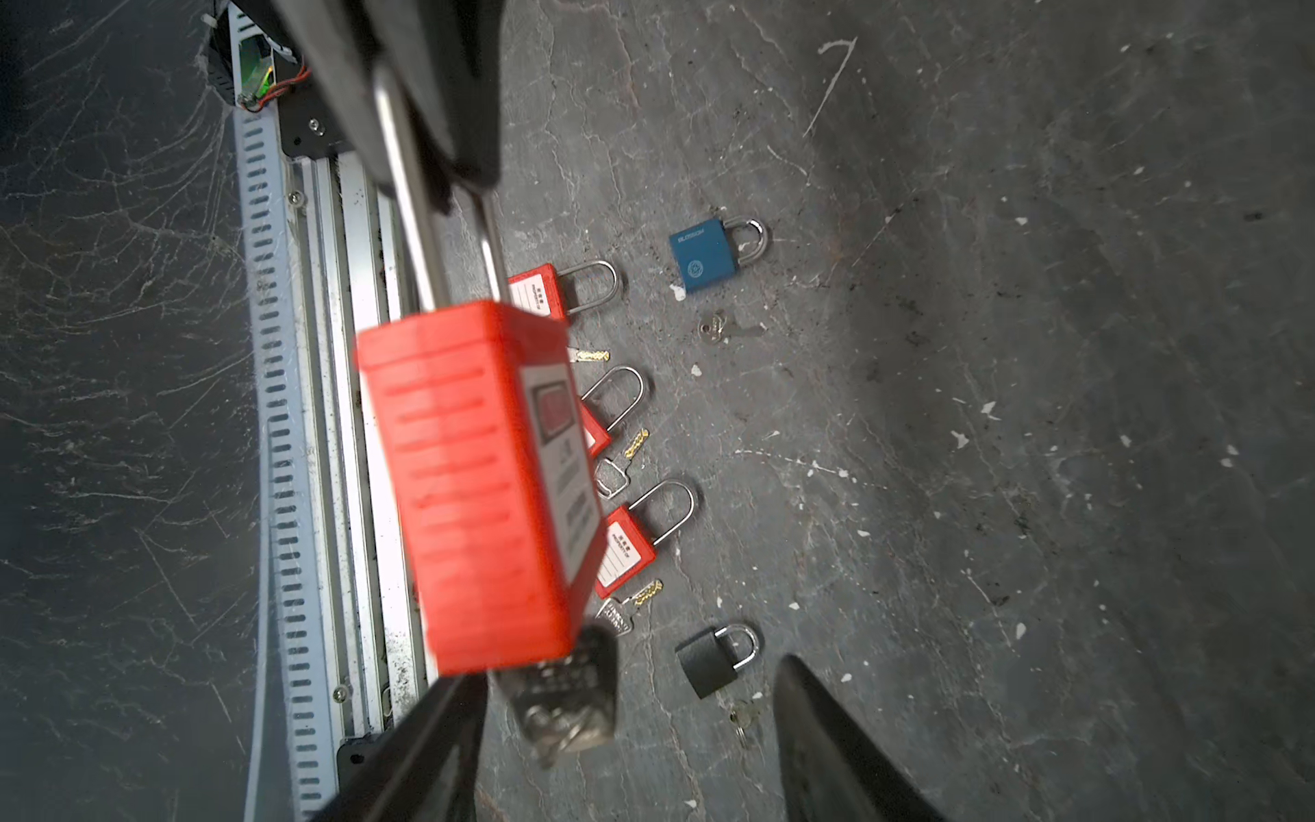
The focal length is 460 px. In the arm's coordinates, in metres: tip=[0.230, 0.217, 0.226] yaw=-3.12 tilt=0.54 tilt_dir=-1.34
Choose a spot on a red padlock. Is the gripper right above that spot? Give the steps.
Red padlock: pixel (632, 555)
Spot straight below the gripper: (624, 676)
Error right in the image ≈ -0.019 m
Error up in the image ≈ -0.023 m, after correcting for the viewing angle (in raw pixels, the point is above the landing spot)
Image right, in the arm's axes = (cos(yaw), sin(yaw)) = (cos(-3.12), sin(-3.12)) = (-1.000, -0.022)
Image up, in the arm's axes = (-sin(yaw), cos(yaw)) = (0.022, -1.000)
Move = error right × image right + error up × image up = -0.019 × (-1.000, -0.022) + (-0.023) × (0.022, -1.000) = (0.018, 0.023) m
New position = tip + move = (0.230, 0.217) + (0.018, 0.023) = (0.248, 0.240) m
Length of the move = √(0.018² + 0.023²) = 0.029 m
Lined up (within 0.02 m)? 0.029 ≥ 0.02, so no
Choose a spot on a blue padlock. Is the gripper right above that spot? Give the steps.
Blue padlock: pixel (700, 246)
Spot straight below the gripper: (624, 676)
Error right in the image ≈ 0.026 m
Error up in the image ≈ 0.163 m
Image right, in the arm's axes = (cos(yaw), sin(yaw)) = (cos(-3.12), sin(-3.12)) = (-1.000, -0.022)
Image up, in the arm's axes = (-sin(yaw), cos(yaw)) = (0.022, -1.000)
Move = error right × image right + error up × image up = 0.026 × (-1.000, -0.022) + 0.163 × (0.022, -1.000) = (-0.022, -0.164) m
New position = tip + move = (0.230, 0.217) + (-0.022, -0.164) = (0.208, 0.053) m
Length of the move = √((-0.022)² + (-0.164)²) = 0.165 m
Lined up (within 0.02 m)? 0.165 ≥ 0.02, so no
